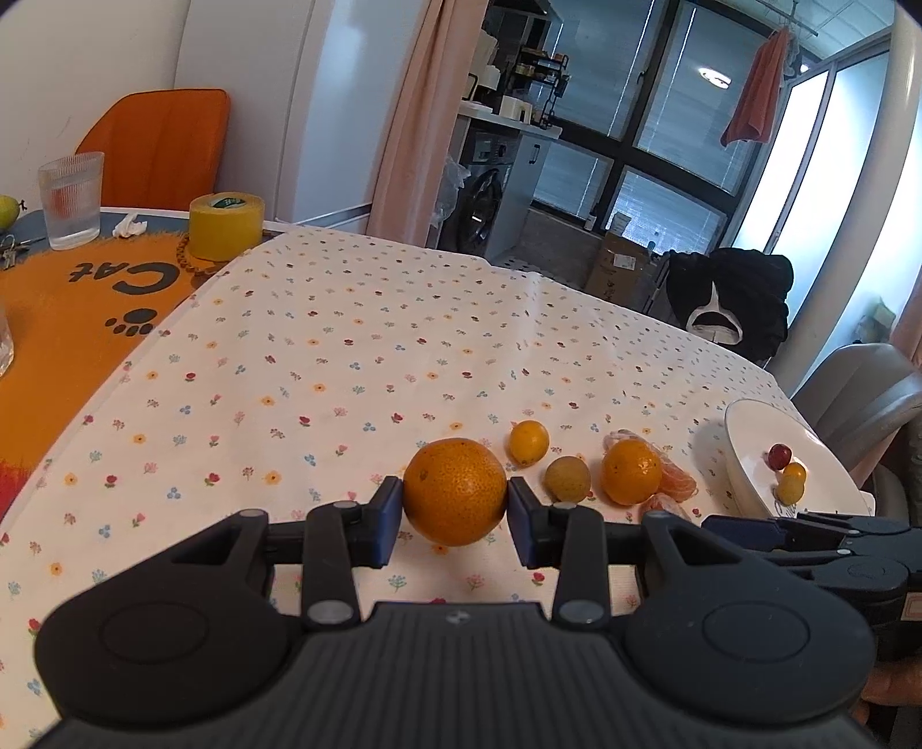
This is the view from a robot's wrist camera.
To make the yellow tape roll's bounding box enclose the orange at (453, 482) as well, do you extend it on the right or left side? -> right
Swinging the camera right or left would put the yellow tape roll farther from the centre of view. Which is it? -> right
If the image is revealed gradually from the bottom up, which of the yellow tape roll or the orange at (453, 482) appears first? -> the orange
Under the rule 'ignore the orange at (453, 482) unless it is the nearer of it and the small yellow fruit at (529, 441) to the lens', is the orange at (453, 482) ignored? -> no
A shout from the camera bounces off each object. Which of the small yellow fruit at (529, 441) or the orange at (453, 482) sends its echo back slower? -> the small yellow fruit
